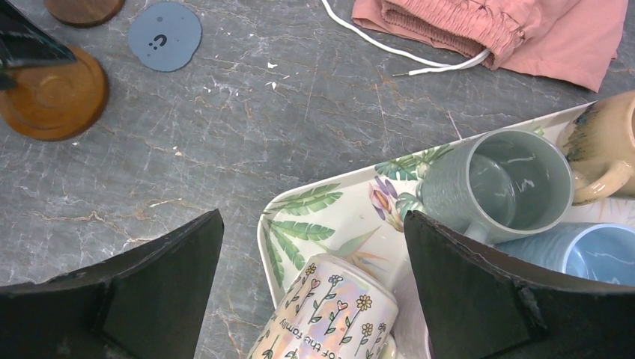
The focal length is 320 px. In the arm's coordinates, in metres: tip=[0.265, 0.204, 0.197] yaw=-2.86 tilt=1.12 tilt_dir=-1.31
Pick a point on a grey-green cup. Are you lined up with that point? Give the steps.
Grey-green cup: pixel (498, 183)
Spot straight below the gripper: (305, 238)
Error right in the image ≈ 0.198 m
Error up in the image ≈ 0.055 m
Image right, in the arm's axes = (cos(yaw), sin(yaw)) = (cos(-2.86), sin(-2.86)) = (-0.961, -0.278)
Image up, in the arm's axes = (-sin(yaw), cos(yaw)) = (0.278, -0.961)
Move = error right × image right + error up × image up = 0.198 × (-0.961, -0.278) + 0.055 × (0.278, -0.961) = (-0.175, -0.108) m
New position = tip + move = (0.265, 0.204) + (-0.175, -0.108) = (0.090, 0.096) m
Length of the move = √((-0.175)² + (-0.108)²) = 0.206 m
Lined up (within 0.02 m)? 0.206 ≥ 0.02, so no
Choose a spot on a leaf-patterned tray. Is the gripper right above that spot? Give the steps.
Leaf-patterned tray: pixel (314, 217)
Spot straight below the gripper: (305, 238)
Error right in the image ≈ 0.009 m
Error up in the image ≈ 0.021 m
Image right, in the arm's axes = (cos(yaw), sin(yaw)) = (cos(-2.86), sin(-2.86)) = (-0.961, -0.278)
Image up, in the arm's axes = (-sin(yaw), cos(yaw)) = (0.278, -0.961)
Move = error right × image right + error up × image up = 0.009 × (-0.961, -0.278) + 0.021 × (0.278, -0.961) = (-0.003, -0.023) m
New position = tip + move = (0.265, 0.204) + (-0.003, -0.023) = (0.262, 0.181) m
Length of the move = √((-0.003)² + (-0.023)²) = 0.023 m
Lined up (within 0.02 m)? 0.023 ≥ 0.02, so no
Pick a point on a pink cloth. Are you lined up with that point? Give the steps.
Pink cloth: pixel (509, 30)
Spot straight below the gripper: (305, 238)
Error right in the image ≈ 0.212 m
Error up in the image ≈ 0.215 m
Image right, in the arm's axes = (cos(yaw), sin(yaw)) = (cos(-2.86), sin(-2.86)) = (-0.961, -0.278)
Image up, in the arm's axes = (-sin(yaw), cos(yaw)) = (0.278, -0.961)
Move = error right × image right + error up × image up = 0.212 × (-0.961, -0.278) + 0.215 × (0.278, -0.961) = (-0.144, -0.266) m
New position = tip + move = (0.265, 0.204) + (-0.144, -0.266) = (0.121, -0.062) m
Length of the move = √((-0.144)² + (-0.266)²) = 0.302 m
Lined up (within 0.02 m)? 0.302 ≥ 0.02, so no
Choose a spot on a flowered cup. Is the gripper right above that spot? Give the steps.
Flowered cup: pixel (329, 314)
Spot straight below the gripper: (305, 238)
Error right in the image ≈ 0.016 m
Error up in the image ≈ -0.058 m
Image right, in the arm's axes = (cos(yaw), sin(yaw)) = (cos(-2.86), sin(-2.86)) = (-0.961, -0.278)
Image up, in the arm's axes = (-sin(yaw), cos(yaw)) = (0.278, -0.961)
Move = error right × image right + error up × image up = 0.016 × (-0.961, -0.278) + (-0.058) × (0.278, -0.961) = (-0.032, 0.051) m
New position = tip + move = (0.265, 0.204) + (-0.032, 0.051) = (0.233, 0.255) m
Length of the move = √((-0.032)² + 0.051²) = 0.060 m
Lined up (within 0.02 m)? 0.060 ≥ 0.02, so no
